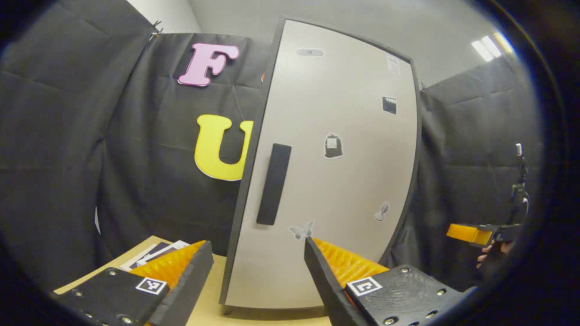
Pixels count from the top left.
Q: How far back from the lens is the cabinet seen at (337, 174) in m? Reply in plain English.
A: That's 0.360 m.
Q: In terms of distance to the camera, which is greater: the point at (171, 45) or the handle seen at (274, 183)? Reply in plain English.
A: The point at (171, 45) lies farther out.
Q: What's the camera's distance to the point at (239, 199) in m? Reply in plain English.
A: Estimated at 0.332 m.
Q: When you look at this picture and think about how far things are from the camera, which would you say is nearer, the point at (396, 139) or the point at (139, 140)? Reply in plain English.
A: I'd say the point at (396, 139).
